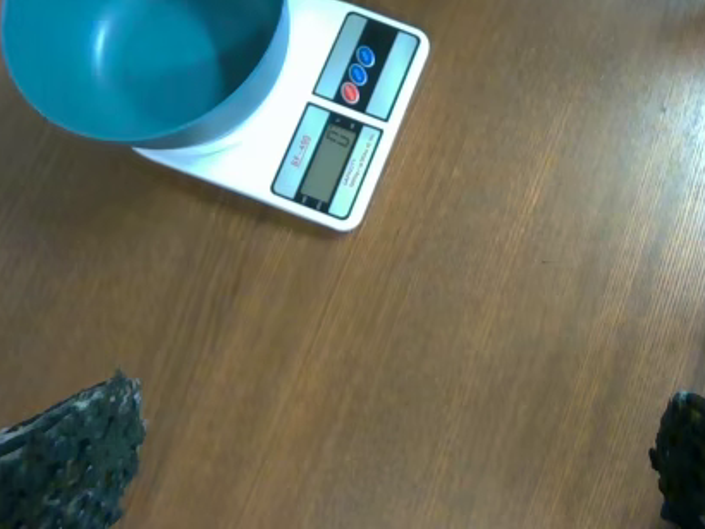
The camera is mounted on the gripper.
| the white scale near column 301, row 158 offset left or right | left 7.2 cm |
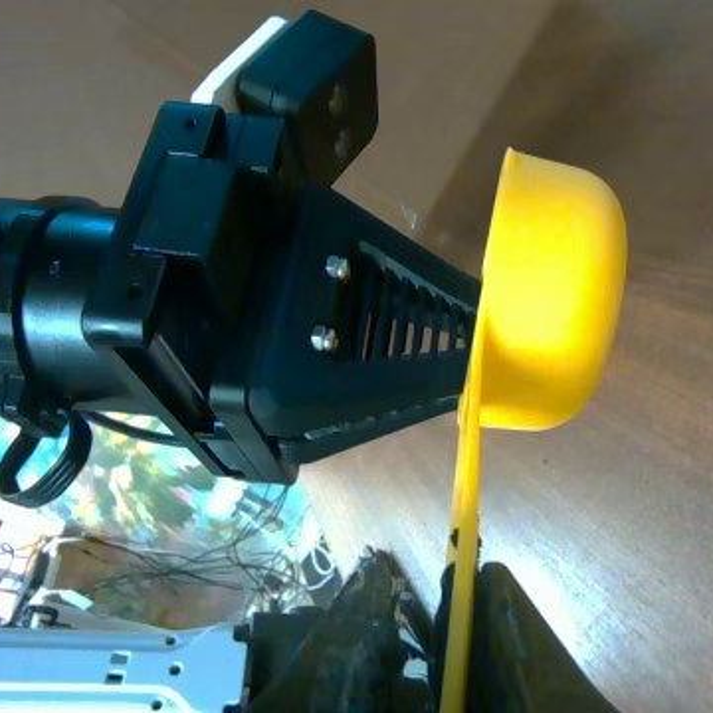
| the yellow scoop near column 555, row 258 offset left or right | right 2.3 cm |
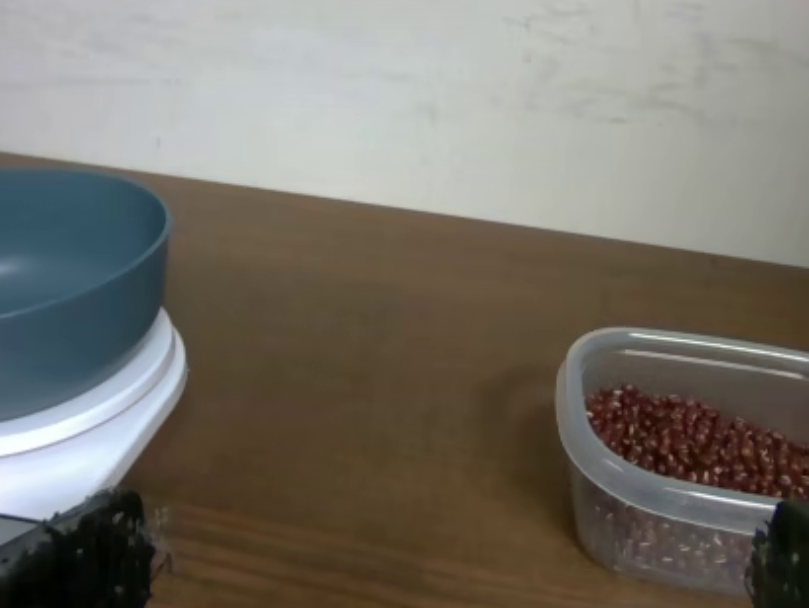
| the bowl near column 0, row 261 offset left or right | left 26.2 cm |
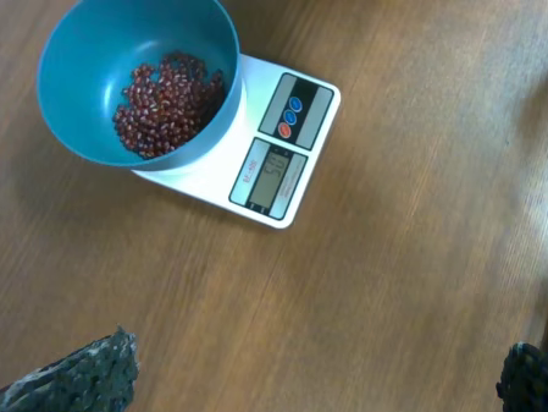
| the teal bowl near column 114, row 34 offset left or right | left 19.5 cm |
